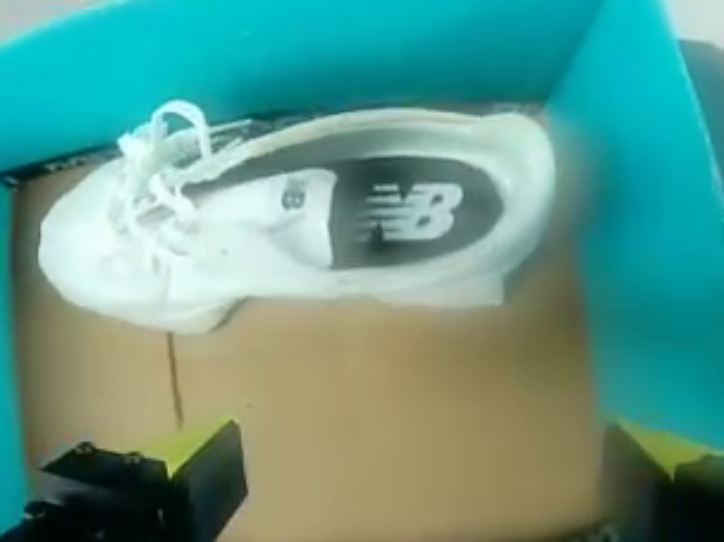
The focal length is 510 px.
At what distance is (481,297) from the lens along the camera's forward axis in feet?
0.881

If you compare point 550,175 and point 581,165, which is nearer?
point 550,175

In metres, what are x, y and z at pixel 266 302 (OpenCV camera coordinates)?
(-0.057, 0.018, 0.296)

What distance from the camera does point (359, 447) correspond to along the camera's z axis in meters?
0.280

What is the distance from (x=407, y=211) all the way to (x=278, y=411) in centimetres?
13.9

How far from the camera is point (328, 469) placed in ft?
0.920

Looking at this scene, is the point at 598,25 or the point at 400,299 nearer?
the point at 598,25

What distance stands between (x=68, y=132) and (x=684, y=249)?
32.9cm

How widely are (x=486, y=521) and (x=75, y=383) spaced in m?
0.276

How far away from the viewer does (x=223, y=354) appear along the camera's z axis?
296mm

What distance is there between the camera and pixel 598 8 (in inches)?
7.33

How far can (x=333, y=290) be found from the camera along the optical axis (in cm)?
20.6

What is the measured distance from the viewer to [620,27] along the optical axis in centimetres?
17.3

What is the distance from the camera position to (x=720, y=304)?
139 millimetres

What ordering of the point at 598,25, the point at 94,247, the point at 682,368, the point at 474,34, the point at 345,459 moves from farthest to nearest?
the point at 345,459 → the point at 94,247 → the point at 474,34 → the point at 598,25 → the point at 682,368

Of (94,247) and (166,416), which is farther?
(166,416)

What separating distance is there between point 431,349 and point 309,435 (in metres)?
0.087

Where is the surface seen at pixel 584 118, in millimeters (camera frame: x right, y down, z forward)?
(111, -78, 229)

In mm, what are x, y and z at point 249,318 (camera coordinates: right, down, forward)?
(-67, 29, 297)

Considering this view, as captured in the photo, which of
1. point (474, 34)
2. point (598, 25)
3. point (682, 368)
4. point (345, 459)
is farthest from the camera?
point (345, 459)

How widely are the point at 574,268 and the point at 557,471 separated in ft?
0.403

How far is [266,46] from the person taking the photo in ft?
0.704

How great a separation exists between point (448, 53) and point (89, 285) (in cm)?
22.8
